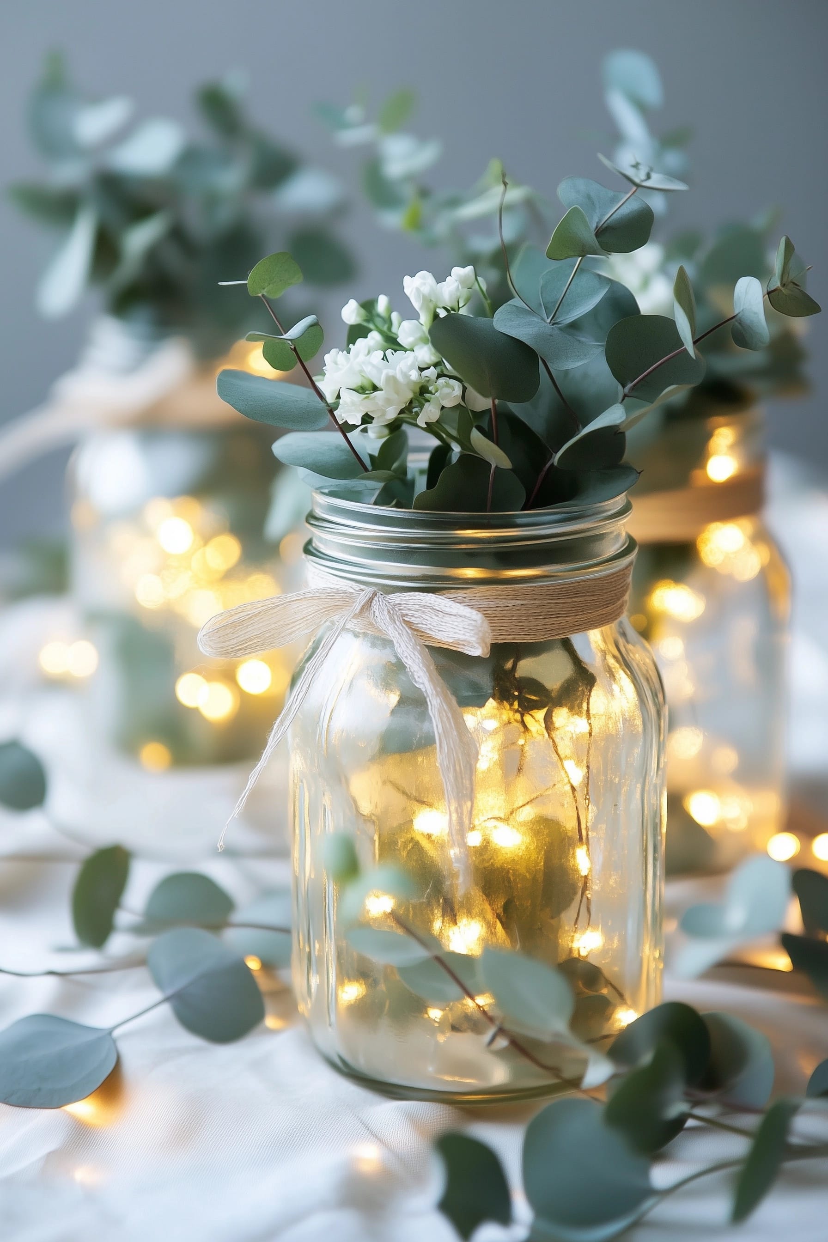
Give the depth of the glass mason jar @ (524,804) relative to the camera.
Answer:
408 mm.
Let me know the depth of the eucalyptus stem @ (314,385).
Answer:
401 mm.
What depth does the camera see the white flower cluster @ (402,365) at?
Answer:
385 mm.
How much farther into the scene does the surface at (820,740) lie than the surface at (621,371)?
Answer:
225 mm.
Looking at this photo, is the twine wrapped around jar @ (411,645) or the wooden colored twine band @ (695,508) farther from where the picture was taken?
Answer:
The wooden colored twine band.
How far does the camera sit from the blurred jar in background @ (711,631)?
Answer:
559 mm.
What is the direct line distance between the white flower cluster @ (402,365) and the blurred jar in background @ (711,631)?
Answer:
206 mm.
